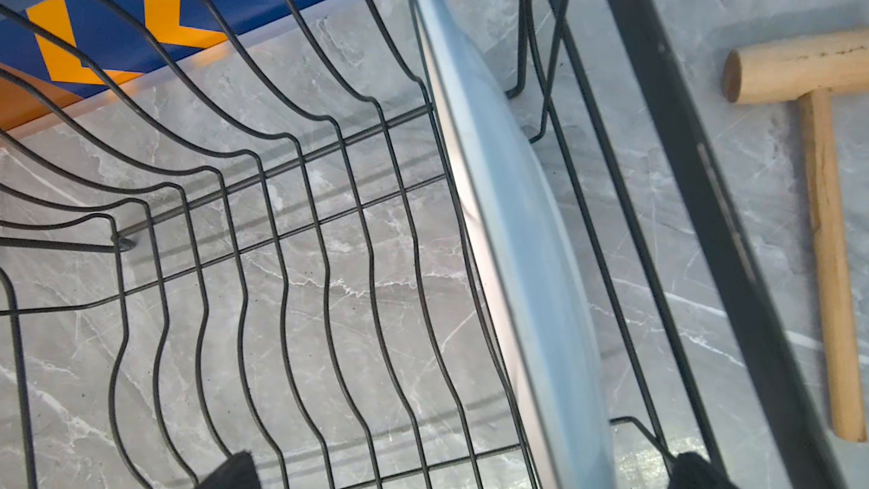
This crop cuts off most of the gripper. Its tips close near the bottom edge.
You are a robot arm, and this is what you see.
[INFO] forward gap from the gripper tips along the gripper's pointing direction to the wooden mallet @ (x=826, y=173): 122 mm
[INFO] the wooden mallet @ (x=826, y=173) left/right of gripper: right
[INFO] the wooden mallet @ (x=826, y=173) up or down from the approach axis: up
